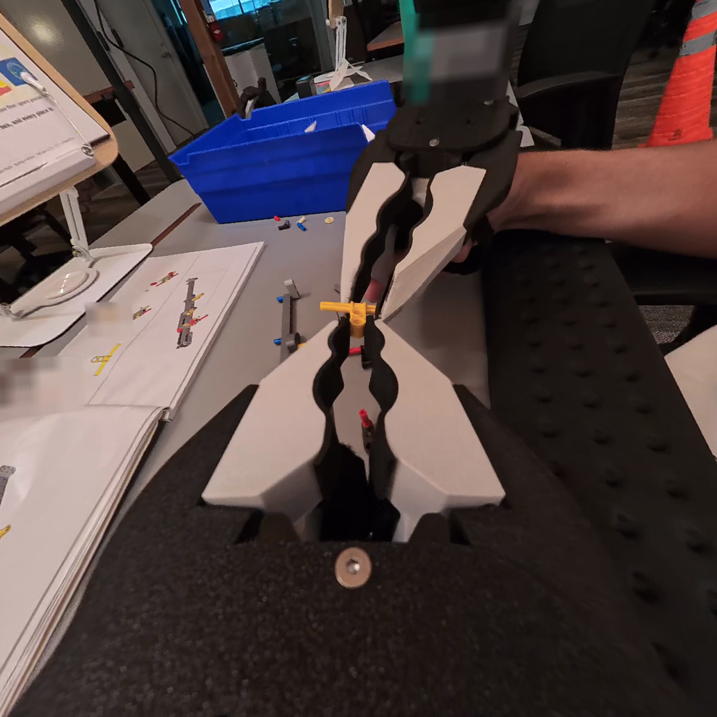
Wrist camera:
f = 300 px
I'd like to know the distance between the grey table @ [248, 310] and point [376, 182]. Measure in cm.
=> 20.6
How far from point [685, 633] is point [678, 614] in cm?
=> 0.5
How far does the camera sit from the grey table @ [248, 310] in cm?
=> 32.8
